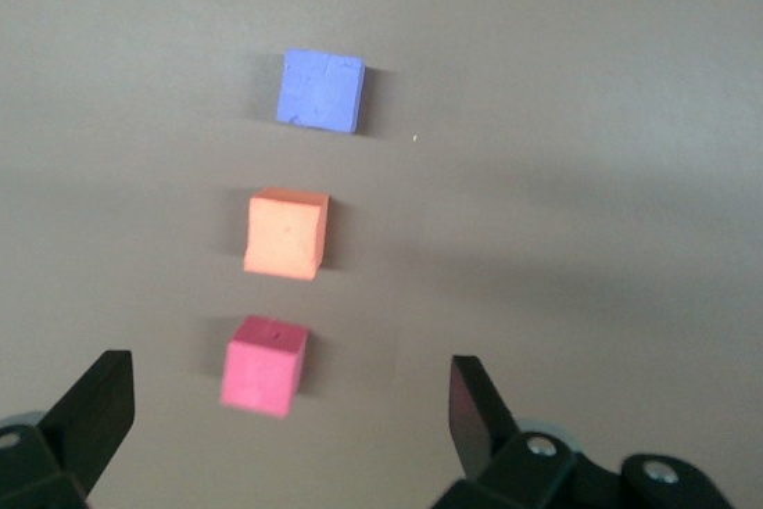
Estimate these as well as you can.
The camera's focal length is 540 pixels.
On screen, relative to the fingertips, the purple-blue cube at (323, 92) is higher.
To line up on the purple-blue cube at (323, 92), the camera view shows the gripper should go up.
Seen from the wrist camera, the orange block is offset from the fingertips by 2 centimeters to the left.
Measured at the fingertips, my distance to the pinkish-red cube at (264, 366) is 32 centimeters.
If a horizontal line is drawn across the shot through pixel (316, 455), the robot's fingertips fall above it.
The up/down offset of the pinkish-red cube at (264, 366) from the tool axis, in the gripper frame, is 12 centimeters down.
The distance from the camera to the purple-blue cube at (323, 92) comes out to 43 centimeters.
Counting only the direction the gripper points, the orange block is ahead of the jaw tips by 28 centimeters.
